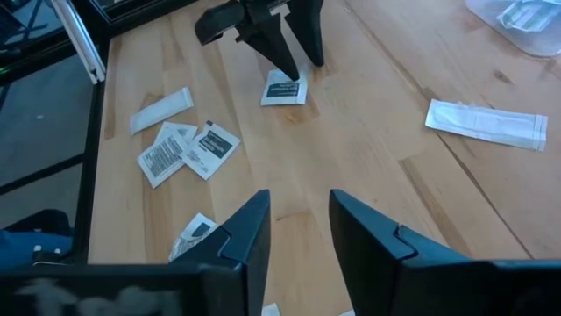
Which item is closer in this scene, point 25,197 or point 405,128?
point 405,128

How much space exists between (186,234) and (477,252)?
0.791ft

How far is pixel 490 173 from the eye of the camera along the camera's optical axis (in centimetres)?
23.1

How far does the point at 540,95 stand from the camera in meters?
0.253

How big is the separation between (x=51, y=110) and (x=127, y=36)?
187.6 cm

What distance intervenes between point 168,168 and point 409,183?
0.244 meters

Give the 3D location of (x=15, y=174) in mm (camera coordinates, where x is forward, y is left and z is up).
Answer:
(1645, 1532, -110)

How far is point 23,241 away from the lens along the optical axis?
57.2cm

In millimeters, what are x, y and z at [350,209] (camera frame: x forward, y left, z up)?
(87, -22, -16)

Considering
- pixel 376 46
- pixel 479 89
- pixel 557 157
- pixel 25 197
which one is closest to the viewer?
pixel 557 157

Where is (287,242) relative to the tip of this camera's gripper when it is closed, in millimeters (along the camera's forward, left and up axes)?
(135, 4, -56)

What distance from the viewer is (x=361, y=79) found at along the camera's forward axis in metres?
0.313

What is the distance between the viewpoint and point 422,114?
273 mm

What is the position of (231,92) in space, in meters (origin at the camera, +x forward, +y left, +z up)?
(0.354, 0.058, 0.078)

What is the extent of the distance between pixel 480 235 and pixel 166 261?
0.262 meters

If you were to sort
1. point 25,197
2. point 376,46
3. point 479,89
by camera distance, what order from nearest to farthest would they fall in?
point 479,89, point 376,46, point 25,197

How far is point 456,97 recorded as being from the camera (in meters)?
0.272

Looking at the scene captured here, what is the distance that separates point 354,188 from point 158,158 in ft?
0.716

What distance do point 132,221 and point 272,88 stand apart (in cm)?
21.1

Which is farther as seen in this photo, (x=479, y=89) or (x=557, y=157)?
(x=479, y=89)

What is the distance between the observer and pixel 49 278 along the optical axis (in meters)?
0.033

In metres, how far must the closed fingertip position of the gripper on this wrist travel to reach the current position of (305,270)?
0.142

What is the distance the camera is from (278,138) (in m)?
0.301

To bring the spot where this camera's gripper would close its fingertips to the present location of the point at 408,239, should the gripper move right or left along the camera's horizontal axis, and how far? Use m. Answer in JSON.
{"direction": "right", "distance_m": 0.020}

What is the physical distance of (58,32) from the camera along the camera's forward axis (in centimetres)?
51.3

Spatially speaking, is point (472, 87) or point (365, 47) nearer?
point (472, 87)

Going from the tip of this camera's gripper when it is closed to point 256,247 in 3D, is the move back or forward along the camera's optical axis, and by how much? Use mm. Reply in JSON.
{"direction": "back", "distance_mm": 41}
